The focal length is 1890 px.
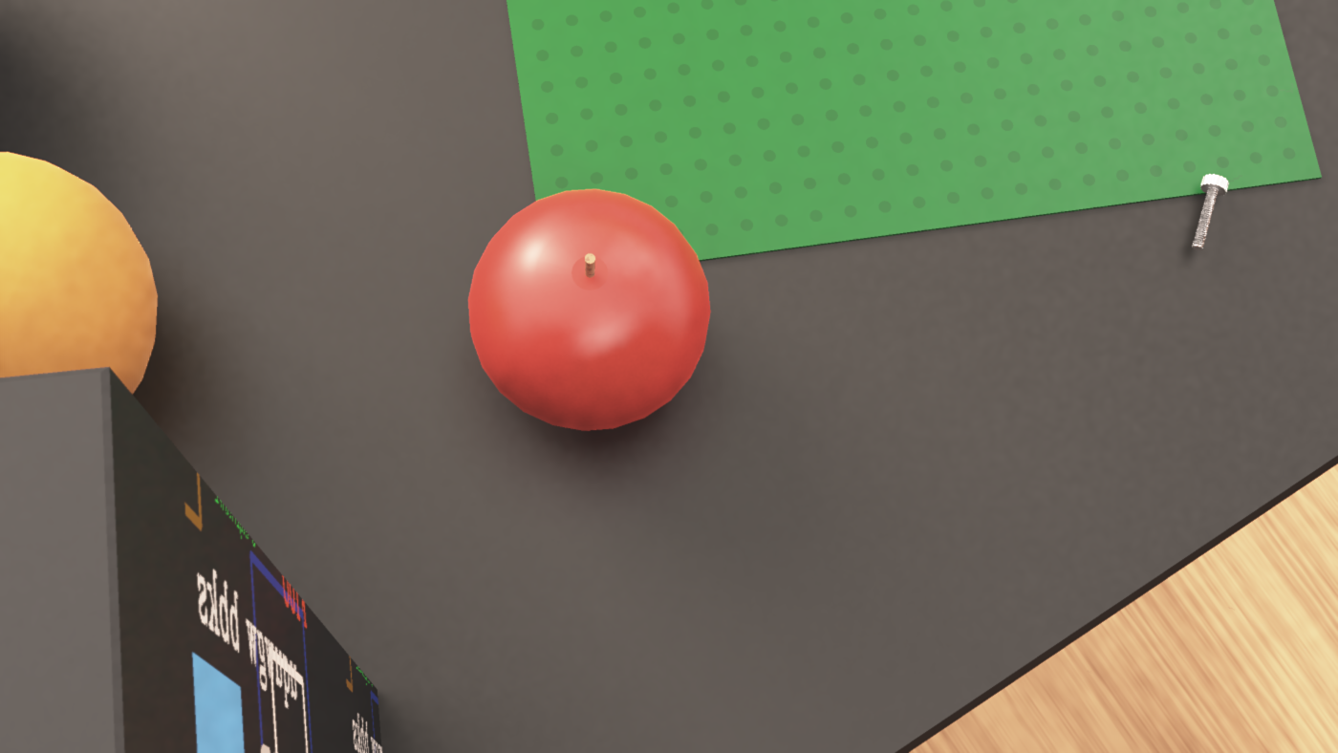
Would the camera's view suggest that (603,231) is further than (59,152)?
No

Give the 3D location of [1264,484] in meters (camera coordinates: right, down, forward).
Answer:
(0.160, 0.029, 0.507)

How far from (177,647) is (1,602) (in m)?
0.03

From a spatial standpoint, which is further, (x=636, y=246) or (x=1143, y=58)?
(x=1143, y=58)

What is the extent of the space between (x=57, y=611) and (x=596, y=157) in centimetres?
33.7

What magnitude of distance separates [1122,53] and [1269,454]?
12.2cm

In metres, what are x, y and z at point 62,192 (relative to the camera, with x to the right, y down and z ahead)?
(-0.145, -0.044, 0.453)

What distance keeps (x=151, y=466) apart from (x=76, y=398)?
0.84 inches

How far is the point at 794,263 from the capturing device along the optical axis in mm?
519

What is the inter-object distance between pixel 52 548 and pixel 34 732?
2.0 centimetres

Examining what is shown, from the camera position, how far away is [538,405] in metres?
0.47

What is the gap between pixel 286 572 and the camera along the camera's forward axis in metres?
0.49

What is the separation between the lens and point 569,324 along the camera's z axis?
0.45 meters

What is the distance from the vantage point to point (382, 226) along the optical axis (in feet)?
1.70

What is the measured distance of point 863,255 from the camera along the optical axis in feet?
1.71

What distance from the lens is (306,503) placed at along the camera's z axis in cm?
49.4

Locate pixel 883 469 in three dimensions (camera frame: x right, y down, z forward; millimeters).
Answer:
(57, 25, 504)

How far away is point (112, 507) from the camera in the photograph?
20.5 cm

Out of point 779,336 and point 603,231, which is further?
point 779,336

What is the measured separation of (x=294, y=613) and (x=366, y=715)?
0.11 metres

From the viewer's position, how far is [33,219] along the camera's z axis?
0.44 meters
